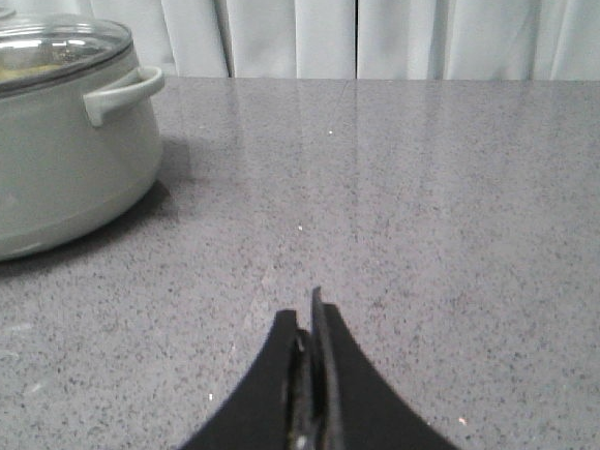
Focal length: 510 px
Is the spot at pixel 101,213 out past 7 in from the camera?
yes

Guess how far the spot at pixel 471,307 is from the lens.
13.1 in

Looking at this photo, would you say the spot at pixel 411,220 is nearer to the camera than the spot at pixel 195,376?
no

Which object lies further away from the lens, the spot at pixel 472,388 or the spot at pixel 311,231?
the spot at pixel 311,231

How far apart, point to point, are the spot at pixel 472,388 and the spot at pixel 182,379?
6.3 in

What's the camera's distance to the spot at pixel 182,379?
11.7 in

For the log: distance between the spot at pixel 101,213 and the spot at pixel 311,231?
6.6 in

